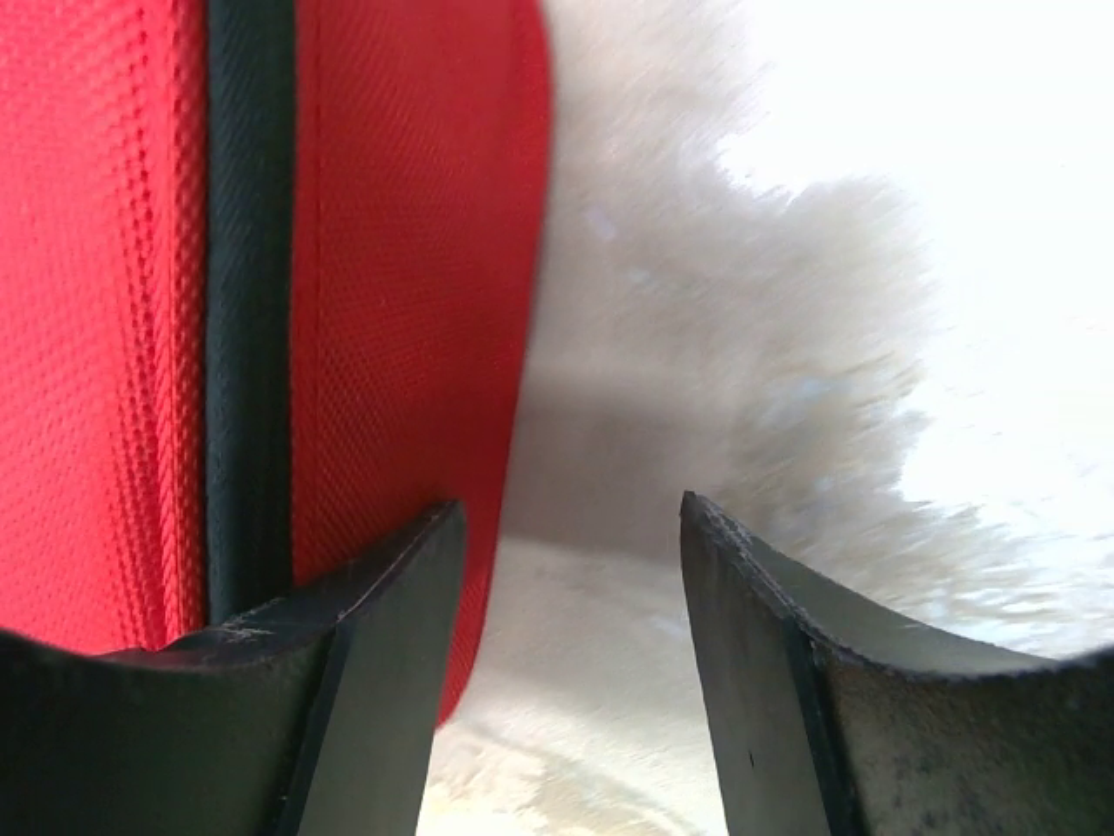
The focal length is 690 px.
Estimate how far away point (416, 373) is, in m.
0.127
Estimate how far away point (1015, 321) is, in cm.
12.7
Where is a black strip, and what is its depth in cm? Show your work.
Pixel: (249, 30)
Endpoints: (208, 311), (289, 311)
Size in the image = 289 - 208 = 81 px
Real size ~ 1.1 cm
Depth = focal length * real size / size in the image = 690 * 1.1 / 81 = 9.4 cm
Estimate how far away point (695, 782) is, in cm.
17.9
